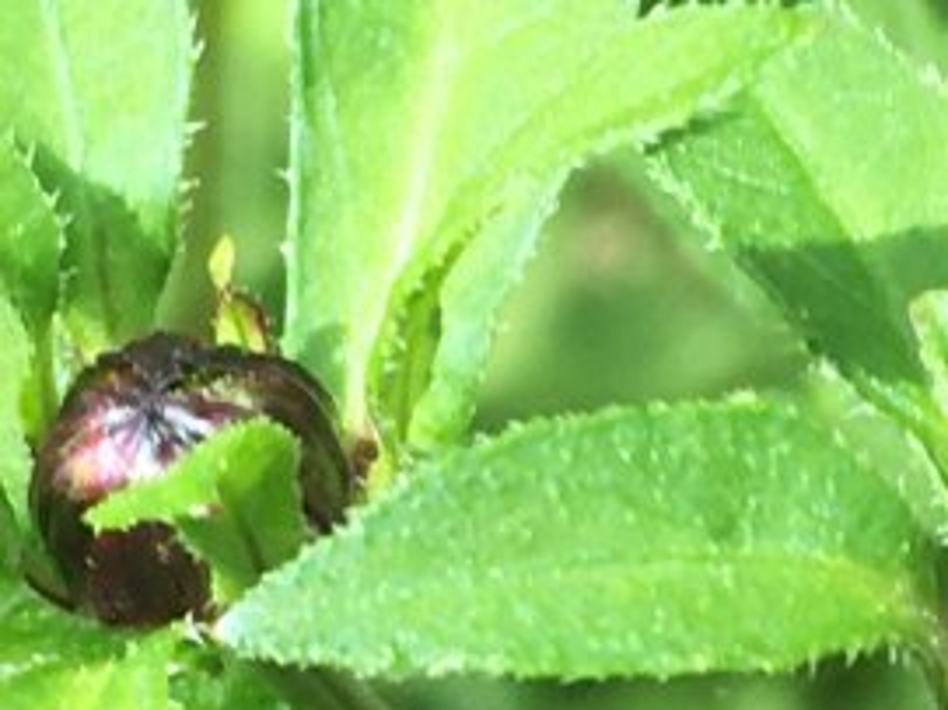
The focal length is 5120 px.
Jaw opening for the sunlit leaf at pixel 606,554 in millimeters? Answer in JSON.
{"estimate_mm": 6}
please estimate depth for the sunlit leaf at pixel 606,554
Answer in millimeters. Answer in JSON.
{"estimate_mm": 126}
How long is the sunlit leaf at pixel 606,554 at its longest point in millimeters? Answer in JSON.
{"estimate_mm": 17}
